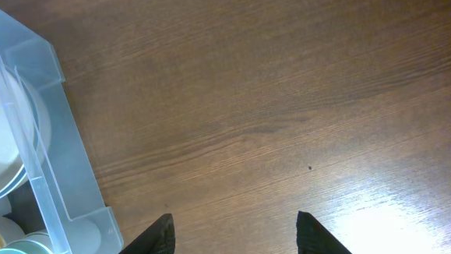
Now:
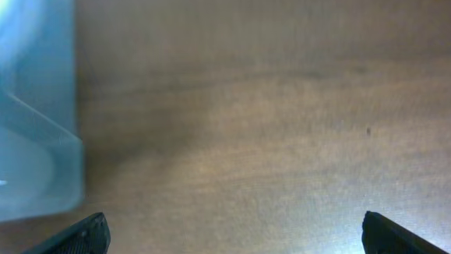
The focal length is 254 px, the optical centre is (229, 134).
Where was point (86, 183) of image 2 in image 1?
[124, 235]
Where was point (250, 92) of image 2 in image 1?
[222, 151]
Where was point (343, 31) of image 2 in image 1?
[287, 87]
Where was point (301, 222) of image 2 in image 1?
[269, 236]
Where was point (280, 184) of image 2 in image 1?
[253, 214]
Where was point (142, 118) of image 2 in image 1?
[148, 184]
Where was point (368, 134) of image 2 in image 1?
[310, 169]
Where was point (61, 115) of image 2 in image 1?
[90, 192]
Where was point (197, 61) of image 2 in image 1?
[178, 133]
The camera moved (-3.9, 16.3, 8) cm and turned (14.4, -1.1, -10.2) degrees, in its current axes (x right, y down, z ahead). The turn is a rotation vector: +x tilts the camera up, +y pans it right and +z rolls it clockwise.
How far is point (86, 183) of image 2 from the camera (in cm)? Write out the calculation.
Match in image 1: (124, 235)
Lens distortion: small
Without the rotation = (124, 235) rotated by (-14.4, 1.1, 10.2) degrees = (91, 293)
Disparity in y = 293 - 183 = 110 px
Pixels from centre = 293 - 134 = 159 px
Depth = (focal length * move down - pixels from centre * move ahead) / disparity = (254 * 16.3 - 159 * 8) / 110 = (4140.2 - 1272) / 110 = 2868.2 / 110 = 26.1 cm
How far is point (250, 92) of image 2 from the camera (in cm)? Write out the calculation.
Match in image 1: (222, 151)
Lens distortion: small
Without the rotation = (222, 151) rotated by (-14.4, 1.1, 10.2) degrees = (218, 216)
Disparity in y = 216 - 92 = 124 px
Pixels from centre = 216 - 134 = 82 px
Depth = (focal length * move down - pixels from centre * move ahead) / disparity = (254 * 16.3 - 82 * 8) / 124 = (4140.2 - 656) / 124 = 3484.2 / 124 = 28.1 cm
